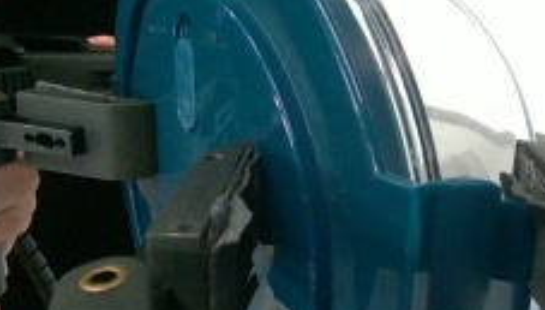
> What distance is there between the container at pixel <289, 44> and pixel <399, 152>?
Looks like 27 mm.
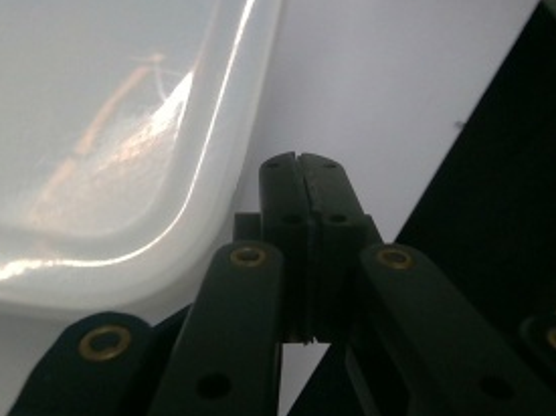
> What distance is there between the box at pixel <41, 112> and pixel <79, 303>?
Looks like 65 mm.
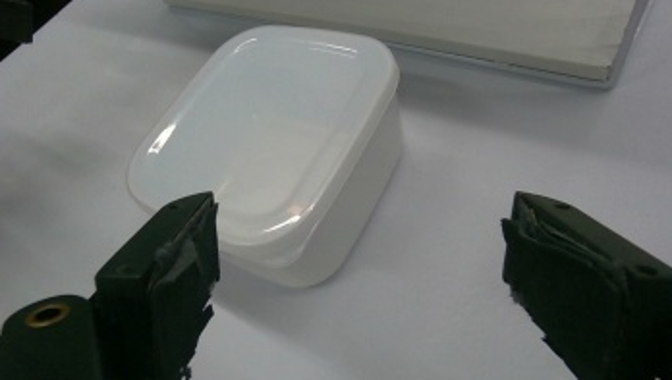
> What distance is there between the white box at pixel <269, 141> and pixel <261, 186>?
Looks like 24 mm.
